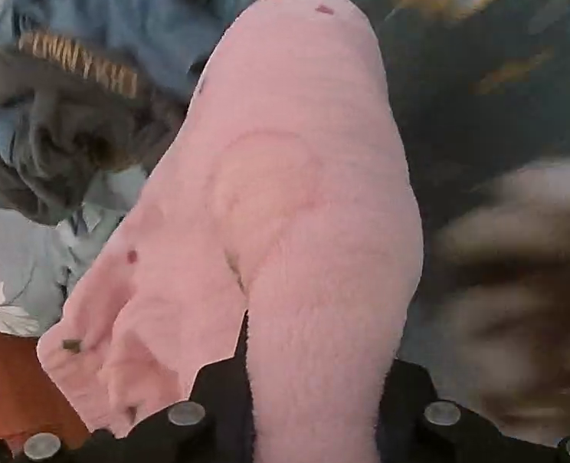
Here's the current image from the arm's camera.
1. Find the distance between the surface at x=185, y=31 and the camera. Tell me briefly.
Maybe 37 cm.
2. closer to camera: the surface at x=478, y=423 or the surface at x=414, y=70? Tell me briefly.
The surface at x=478, y=423 is closer.
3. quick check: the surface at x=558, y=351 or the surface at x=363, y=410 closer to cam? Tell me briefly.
the surface at x=363, y=410
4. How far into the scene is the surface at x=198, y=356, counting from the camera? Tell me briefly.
Estimated at 13 cm.
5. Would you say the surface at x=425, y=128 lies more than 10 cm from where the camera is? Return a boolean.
true
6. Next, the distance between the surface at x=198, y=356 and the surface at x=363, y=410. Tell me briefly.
Best guess: 6 cm.
